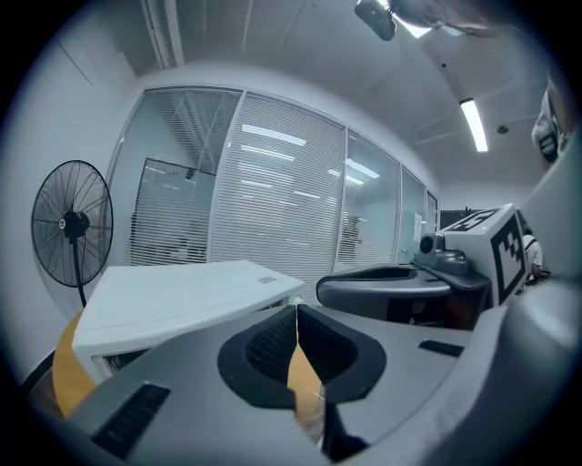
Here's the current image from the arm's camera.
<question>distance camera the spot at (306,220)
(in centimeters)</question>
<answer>Approximately 113.3 centimeters.</answer>
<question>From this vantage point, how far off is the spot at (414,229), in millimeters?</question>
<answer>About 1783 millimeters.</answer>
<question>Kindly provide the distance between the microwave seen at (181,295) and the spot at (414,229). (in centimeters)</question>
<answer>approx 267.2 centimeters</answer>
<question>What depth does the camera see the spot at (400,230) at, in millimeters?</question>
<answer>I'd say 1623 millimeters.</answer>
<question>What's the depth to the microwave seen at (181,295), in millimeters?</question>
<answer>174 millimeters.</answer>
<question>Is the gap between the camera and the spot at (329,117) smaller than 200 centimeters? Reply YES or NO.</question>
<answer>YES</answer>
